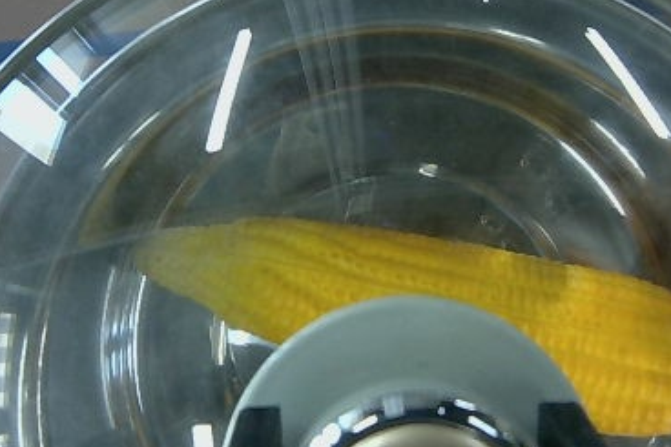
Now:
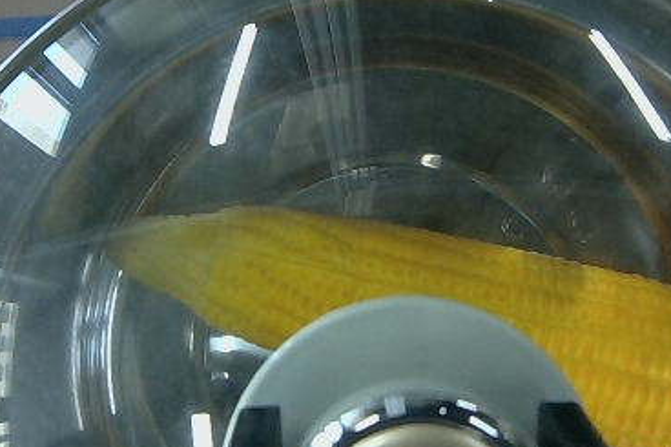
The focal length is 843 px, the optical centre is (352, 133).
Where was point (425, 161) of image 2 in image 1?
[423, 170]
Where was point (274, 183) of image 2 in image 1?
[285, 194]
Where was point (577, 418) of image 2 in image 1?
on the gripper
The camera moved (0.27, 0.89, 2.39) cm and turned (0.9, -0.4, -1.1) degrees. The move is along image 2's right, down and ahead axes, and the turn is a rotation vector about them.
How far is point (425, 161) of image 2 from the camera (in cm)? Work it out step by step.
In image 1: (423, 170)
Lens distortion: small
Corrected for the turn = (423, 170) rotated by (-0.9, 0.4, 1.1) degrees = (428, 185)
Parallax in y = 185 − 161 = 24 px
Pixels from centre = 185 − 133 = 52 px
Depth = (focal length × move down − pixels from centre × move ahead) ÷ parallax = (843 × 0.89 − 52 × 2.39) ÷ 24 = (750.27 − 124.28) ÷ 24 = 625.99 ÷ 24 = 26.1 cm
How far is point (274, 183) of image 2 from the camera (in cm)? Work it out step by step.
In image 1: (285, 194)
Lens distortion: small
Corrected for the turn = (285, 194) rotated by (-0.9, 0.4, 1.1) degrees = (290, 206)
Parallax in y = 206 − 183 = 23 px
Pixels from centre = 206 − 133 = 73 px
Depth = (focal length × move down − pixels from centre × move ahead) ÷ parallax = (843 × 0.89 − 73 × 2.39) ÷ 23 = (750.27 − 174.47) ÷ 23 = 575.8 ÷ 23 = 25.0 cm
